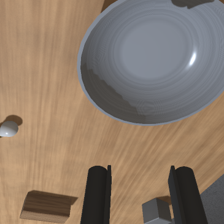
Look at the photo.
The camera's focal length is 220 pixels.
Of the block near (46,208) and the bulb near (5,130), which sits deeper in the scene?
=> block
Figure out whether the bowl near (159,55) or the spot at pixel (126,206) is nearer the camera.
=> bowl near (159,55)
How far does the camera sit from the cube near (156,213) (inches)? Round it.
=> 17
